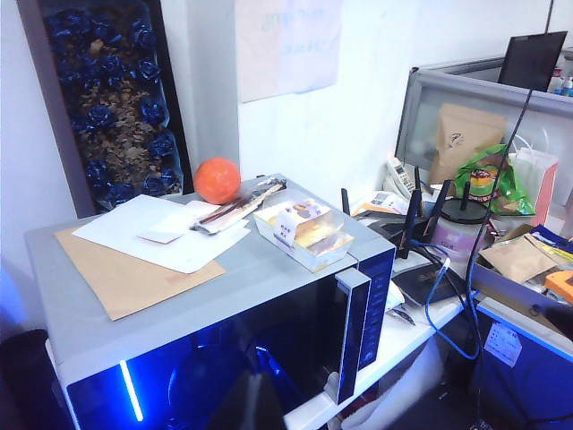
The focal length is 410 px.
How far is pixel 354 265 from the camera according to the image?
22.18 inches

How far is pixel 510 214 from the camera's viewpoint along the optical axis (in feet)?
3.537

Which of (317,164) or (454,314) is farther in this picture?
(317,164)

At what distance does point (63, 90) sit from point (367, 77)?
71.7 cm

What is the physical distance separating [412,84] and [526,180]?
18.40 inches

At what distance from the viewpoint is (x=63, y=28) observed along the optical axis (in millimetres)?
705

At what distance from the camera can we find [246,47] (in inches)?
31.83

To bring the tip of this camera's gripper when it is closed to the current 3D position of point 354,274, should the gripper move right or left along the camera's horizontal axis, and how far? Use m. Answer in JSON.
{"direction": "right", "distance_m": 0.090}

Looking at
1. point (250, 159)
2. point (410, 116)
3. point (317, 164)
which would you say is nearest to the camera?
point (250, 159)

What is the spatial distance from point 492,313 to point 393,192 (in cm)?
52.6

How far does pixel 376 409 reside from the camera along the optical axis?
2.932 feet

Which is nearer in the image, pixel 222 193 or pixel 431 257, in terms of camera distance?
pixel 222 193

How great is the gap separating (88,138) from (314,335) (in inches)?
21.66

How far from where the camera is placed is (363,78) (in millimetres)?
1074

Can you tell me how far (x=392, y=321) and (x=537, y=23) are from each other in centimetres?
160.1

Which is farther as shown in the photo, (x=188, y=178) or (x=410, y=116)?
(x=410, y=116)

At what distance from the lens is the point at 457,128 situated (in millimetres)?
1182

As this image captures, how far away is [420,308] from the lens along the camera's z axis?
88.3 centimetres

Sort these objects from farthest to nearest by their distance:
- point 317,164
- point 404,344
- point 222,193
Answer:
1. point 317,164
2. point 404,344
3. point 222,193

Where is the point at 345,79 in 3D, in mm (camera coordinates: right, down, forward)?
(129, -345, 1028)

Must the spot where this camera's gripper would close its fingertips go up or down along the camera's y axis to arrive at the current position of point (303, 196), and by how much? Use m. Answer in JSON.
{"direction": "up", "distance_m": 0.073}

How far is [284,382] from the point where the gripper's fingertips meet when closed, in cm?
52.9

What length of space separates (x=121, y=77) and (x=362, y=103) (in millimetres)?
613

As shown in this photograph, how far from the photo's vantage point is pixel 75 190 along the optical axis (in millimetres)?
779

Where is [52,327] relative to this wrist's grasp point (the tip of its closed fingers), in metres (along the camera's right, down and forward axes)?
(-0.248, 0.081, 0.339)

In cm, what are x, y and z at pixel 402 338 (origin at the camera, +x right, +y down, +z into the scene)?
(21.5, 24.3, 80.8)

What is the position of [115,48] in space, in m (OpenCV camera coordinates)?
(-0.334, -0.313, 0.766)
